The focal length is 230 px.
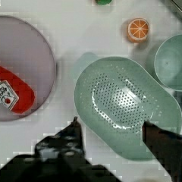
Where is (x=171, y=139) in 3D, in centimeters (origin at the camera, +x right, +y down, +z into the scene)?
(4.7, 2.9, 14.6)

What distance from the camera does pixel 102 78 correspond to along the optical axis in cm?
53.2

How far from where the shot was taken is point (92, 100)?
20.94 inches

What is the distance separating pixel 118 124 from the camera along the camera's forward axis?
53.9 centimetres

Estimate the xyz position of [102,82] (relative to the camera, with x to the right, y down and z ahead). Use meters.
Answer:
(0.025, -0.020, 0.533)

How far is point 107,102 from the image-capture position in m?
0.536

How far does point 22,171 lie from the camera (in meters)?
0.093

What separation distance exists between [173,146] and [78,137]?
5.7cm

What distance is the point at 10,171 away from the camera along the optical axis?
0.305 feet

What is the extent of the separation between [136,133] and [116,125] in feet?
0.151

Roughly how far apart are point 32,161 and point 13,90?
0.421 meters

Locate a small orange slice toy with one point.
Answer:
(137, 30)

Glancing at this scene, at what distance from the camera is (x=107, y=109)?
0.537 meters

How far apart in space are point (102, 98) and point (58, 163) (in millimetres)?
432

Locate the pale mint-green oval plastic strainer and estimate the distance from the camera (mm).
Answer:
(127, 105), 539 mm

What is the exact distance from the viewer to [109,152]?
585mm
